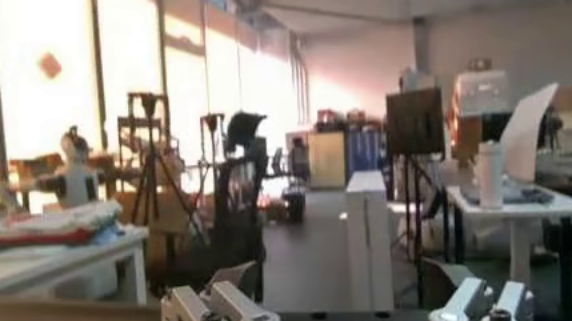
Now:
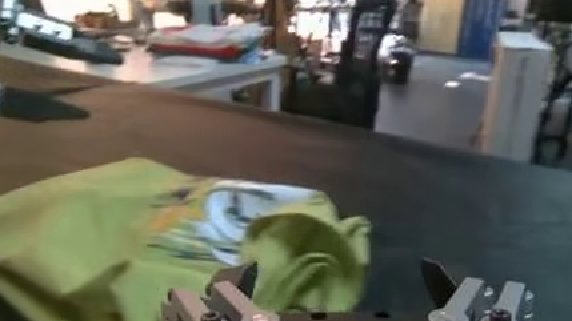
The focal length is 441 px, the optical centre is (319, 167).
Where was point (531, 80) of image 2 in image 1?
[374, 218]
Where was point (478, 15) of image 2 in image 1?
[358, 150]
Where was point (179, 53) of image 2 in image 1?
[20, 245]
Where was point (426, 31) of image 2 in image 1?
[315, 169]
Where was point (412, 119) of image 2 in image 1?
[309, 257]
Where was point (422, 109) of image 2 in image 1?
[318, 246]
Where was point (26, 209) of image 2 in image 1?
out of view
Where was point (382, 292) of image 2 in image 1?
out of view
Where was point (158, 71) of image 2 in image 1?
out of view
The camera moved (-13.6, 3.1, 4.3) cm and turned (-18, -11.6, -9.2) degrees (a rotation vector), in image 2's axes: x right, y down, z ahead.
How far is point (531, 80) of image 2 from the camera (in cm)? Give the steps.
Match in image 1: (374, 218)
Lens distortion: small
Corrected for the turn = (374, 218) rotated by (18, 11.6, 9.2) degrees = (472, 94)
Disparity in x = 472 - 531 = -59 px
Pixels from centre = 472 - 319 = 153 px
Depth = (focal length * move right - pixels from centre * move ahead) / disparity = (441 * (-13.6) - 153 * 4.3) / (-59) = (-5997.6 - 657.9) / (-59) = -6655.5 / (-59) = 112.8 cm
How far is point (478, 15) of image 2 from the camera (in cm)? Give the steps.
Match in image 1: (358, 150)
Lens distortion: small
Corrected for the turn = (358, 150) rotated by (18, 11.6, 9.2) degrees = (471, 16)
Disparity in x = 471 - 478 = -7 px, too small to triangulate
Depth: about 763.4 cm
